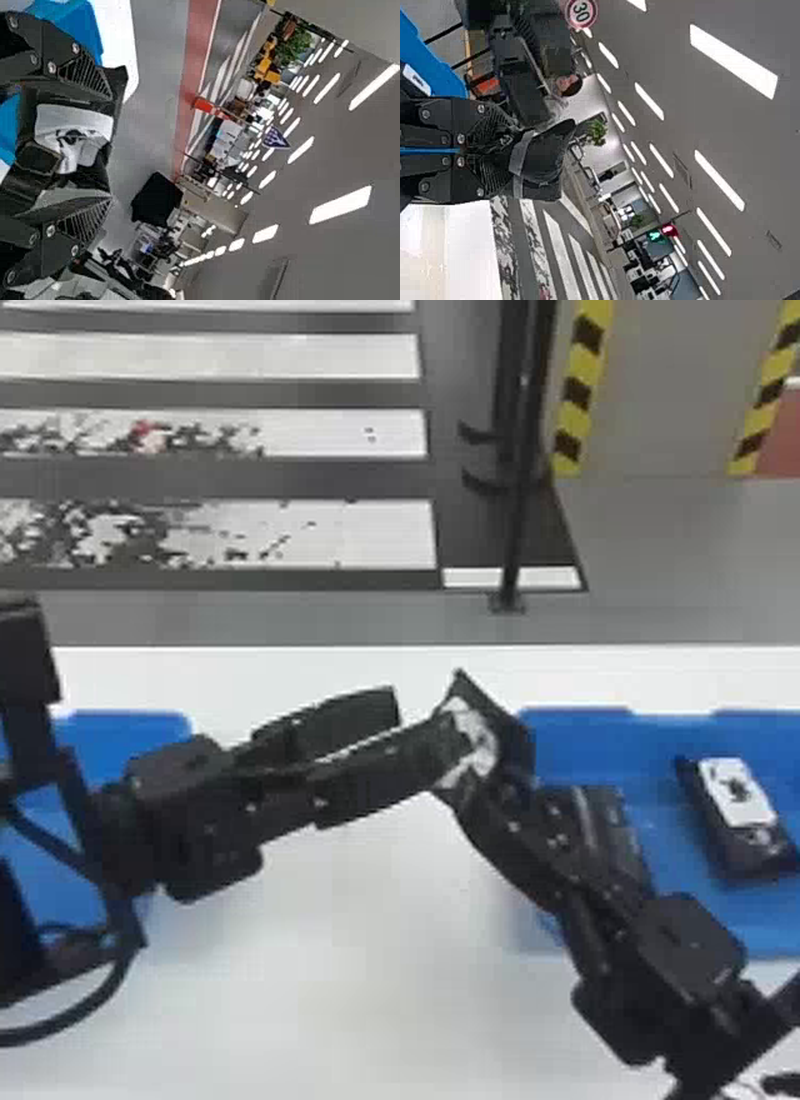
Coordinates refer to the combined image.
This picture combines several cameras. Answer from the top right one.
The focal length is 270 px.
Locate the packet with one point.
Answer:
[545,160]

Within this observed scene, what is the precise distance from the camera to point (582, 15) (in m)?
3.519

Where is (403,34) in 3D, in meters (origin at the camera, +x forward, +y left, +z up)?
(0.569, 0.418, 0.246)

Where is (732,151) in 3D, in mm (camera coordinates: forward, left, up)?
(3729, -1832, -25)

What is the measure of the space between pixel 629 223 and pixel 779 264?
18.264 feet

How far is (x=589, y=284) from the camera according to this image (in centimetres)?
422.7

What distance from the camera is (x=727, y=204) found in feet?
15.526

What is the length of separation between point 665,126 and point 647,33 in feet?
6.778

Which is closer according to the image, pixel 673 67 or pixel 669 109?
pixel 673 67

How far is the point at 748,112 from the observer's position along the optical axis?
302.1cm

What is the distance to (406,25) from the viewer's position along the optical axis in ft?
1.851

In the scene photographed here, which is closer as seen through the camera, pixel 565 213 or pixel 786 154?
pixel 786 154

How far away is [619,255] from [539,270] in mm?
4539

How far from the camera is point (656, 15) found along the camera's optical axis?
12.997 feet

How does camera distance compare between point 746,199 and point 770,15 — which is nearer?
point 770,15

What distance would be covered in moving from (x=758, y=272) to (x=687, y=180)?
215.6cm

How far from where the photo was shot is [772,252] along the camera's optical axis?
4.028m

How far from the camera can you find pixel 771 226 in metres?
3.687
